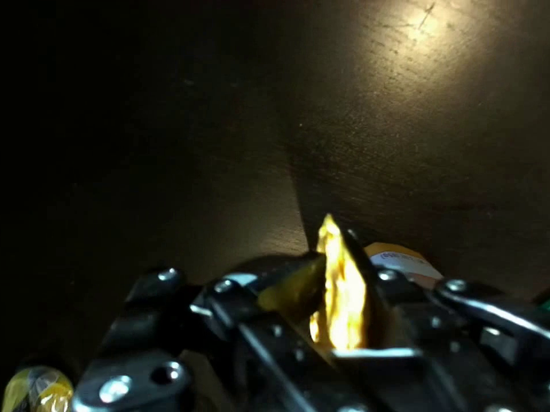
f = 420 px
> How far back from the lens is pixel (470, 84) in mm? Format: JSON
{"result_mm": 286}
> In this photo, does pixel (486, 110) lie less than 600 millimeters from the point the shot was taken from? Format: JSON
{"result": true}
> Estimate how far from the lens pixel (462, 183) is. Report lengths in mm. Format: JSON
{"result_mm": 318}
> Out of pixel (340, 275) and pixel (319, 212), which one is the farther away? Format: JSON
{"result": "pixel (319, 212)"}
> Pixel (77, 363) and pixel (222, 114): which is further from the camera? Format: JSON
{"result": "pixel (77, 363)"}
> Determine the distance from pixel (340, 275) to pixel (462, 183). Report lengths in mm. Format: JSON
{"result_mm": 198}
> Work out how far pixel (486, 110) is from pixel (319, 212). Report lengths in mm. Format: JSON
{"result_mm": 132}
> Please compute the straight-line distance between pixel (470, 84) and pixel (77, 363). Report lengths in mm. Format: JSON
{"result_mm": 365}
